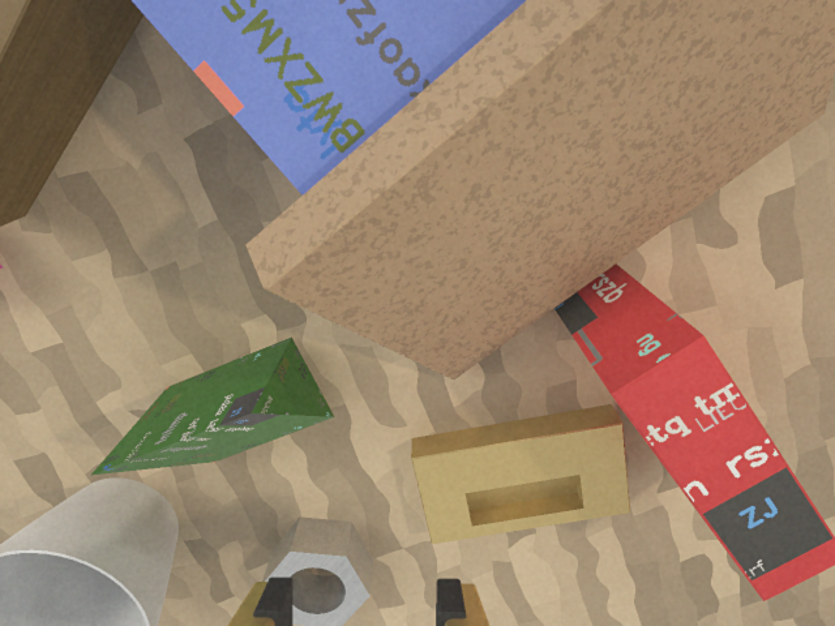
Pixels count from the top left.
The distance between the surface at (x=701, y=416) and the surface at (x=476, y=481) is 9.7 cm.
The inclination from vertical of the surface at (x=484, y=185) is 47°.
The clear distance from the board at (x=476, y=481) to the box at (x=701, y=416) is 0.4 cm.
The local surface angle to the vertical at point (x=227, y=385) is 0°.
